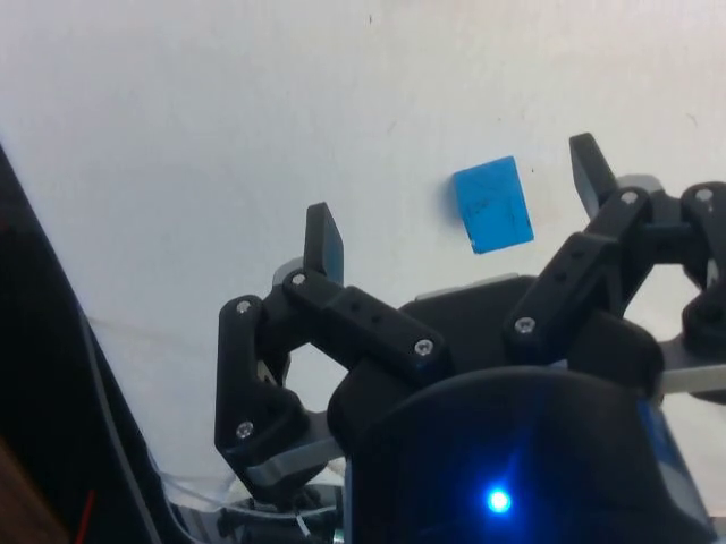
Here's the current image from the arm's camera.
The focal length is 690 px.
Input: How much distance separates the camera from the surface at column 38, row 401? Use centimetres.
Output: roughly 131.9 centimetres
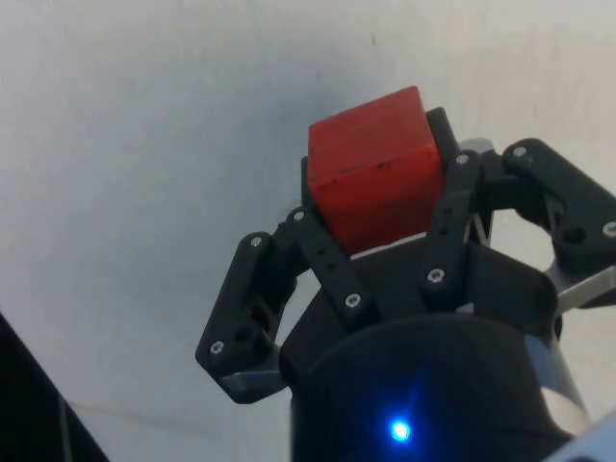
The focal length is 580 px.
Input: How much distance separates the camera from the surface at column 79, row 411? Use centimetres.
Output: roughly 58.6 centimetres
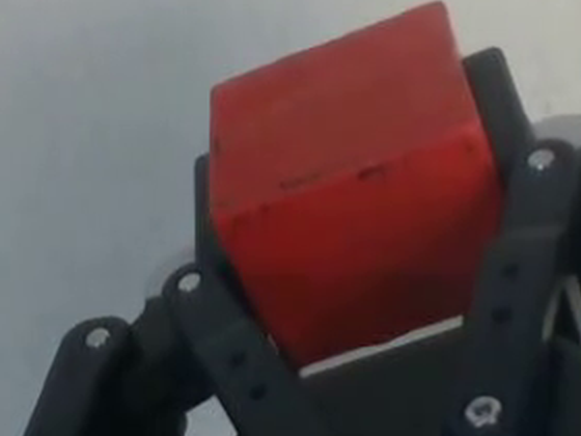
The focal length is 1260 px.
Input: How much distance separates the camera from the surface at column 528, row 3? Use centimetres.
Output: roughly 39.0 centimetres
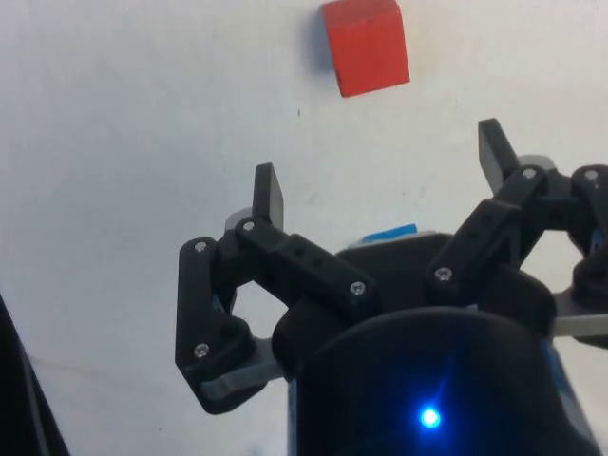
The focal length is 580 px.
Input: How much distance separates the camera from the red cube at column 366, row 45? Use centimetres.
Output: roughly 38.0 centimetres
